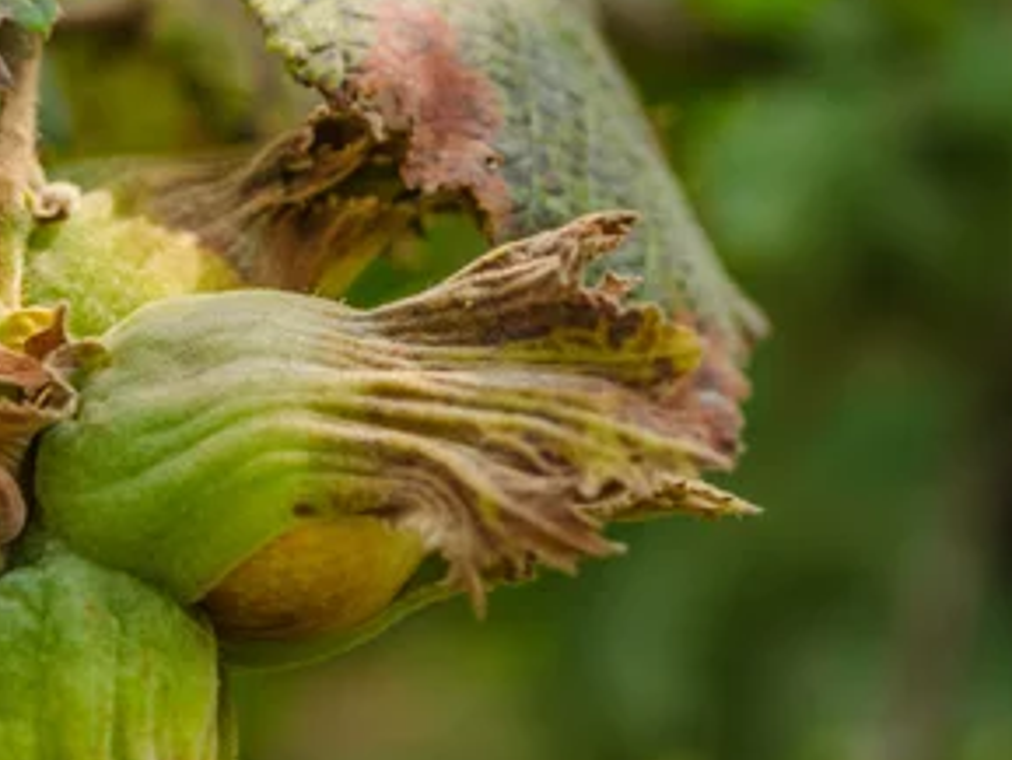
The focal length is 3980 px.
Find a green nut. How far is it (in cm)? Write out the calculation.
Location: (386, 443)
Edge pixels: (43, 499), (723, 394)
Size in pixels = √((723 − 43)² + (499 − 394)²) = 688 px
Actual size ≈ 3.5 cm
Distance from the camera = focal length × actual size ÷ size in pixels = 3980 × 3.5 ÷ 688 = 20.2 cm
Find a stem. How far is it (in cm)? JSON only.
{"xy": [5, 180], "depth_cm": 21.8}
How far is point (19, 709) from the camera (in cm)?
20.1
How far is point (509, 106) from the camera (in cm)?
22.8
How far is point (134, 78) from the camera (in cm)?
29.1
